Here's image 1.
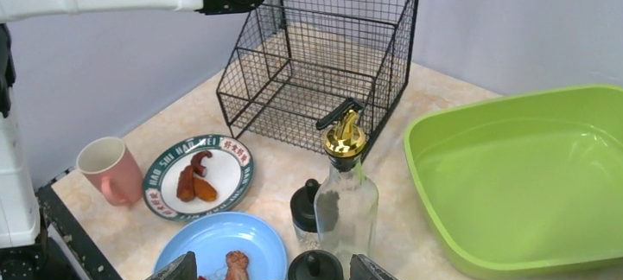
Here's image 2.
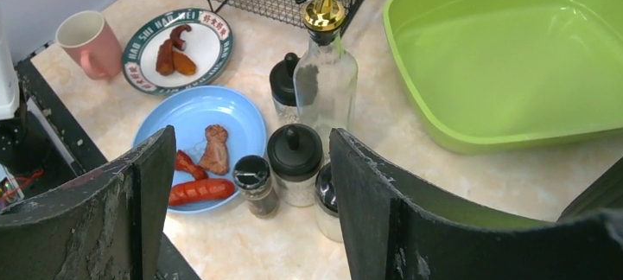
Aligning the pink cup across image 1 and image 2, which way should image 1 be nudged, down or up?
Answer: up
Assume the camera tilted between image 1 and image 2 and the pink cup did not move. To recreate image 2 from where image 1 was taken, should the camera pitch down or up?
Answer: down
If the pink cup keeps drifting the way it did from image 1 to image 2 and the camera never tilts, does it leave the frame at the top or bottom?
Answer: top
